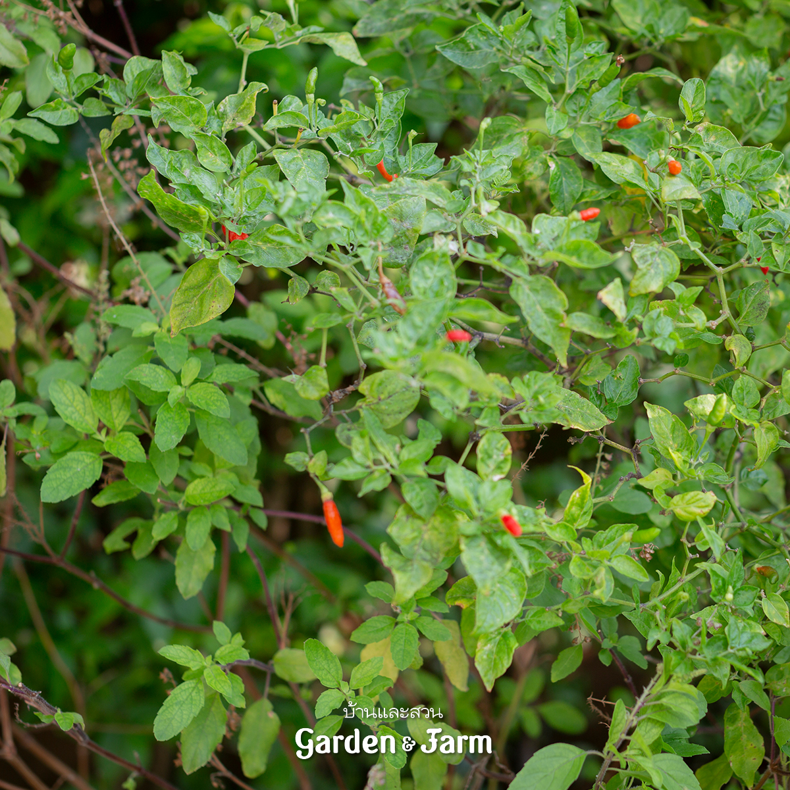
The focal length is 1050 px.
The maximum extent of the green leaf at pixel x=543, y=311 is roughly 4 cm.
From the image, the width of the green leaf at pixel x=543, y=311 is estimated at 2 cm.
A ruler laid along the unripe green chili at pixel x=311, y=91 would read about 3 cm.
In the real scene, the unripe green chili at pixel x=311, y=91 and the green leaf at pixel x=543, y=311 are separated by 16 cm, point to point.
